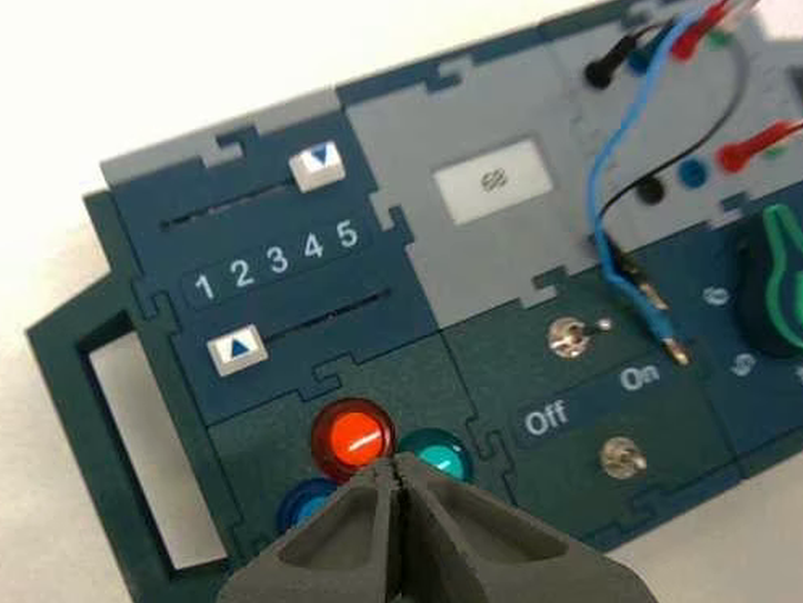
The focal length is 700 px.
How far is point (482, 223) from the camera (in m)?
0.29
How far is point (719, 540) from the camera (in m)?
0.39
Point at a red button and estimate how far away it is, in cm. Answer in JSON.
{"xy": [352, 426], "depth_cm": 26.3}
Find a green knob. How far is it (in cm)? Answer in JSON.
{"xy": [798, 308], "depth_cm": 29.0}
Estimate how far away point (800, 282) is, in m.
0.29
